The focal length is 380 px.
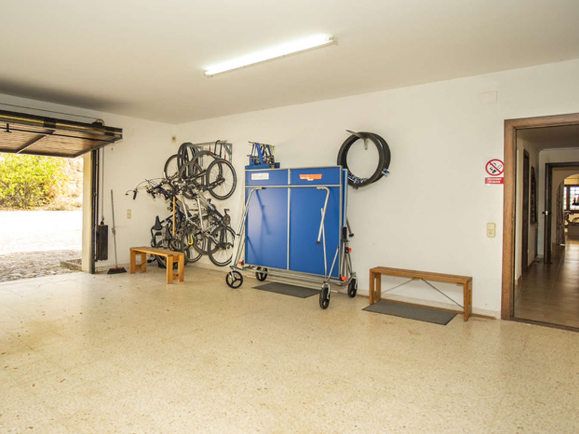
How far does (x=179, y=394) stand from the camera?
2538 mm

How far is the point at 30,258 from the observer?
7.73m

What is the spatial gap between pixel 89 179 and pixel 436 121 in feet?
18.4

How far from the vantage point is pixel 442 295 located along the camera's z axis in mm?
5062

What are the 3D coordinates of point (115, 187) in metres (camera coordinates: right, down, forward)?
(-3.26, -0.55, 6.67)

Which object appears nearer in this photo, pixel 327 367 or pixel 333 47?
pixel 327 367

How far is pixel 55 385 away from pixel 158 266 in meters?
4.77

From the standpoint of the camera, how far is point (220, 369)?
9.68ft

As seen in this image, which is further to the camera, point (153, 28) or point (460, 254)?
point (460, 254)

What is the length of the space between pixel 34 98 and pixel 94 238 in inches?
98.1

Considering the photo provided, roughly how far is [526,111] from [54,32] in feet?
16.3

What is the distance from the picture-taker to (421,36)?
357 cm

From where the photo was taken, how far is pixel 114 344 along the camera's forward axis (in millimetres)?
3313

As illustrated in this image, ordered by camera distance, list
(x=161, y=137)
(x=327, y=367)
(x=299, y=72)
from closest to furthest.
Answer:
(x=327, y=367), (x=299, y=72), (x=161, y=137)

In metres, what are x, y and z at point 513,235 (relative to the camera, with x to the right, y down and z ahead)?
(2.50, 0.19, 4.73)

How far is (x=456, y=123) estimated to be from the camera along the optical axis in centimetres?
489

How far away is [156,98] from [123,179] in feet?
6.53

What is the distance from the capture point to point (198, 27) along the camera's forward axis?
3197mm

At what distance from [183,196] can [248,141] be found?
1.63m

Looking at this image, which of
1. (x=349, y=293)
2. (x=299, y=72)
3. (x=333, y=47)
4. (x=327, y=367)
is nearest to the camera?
(x=327, y=367)

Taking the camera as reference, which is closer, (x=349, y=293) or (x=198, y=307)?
(x=198, y=307)

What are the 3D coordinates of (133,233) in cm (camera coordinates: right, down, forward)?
(-305, 32, 707)

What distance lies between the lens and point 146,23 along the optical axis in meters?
3.06
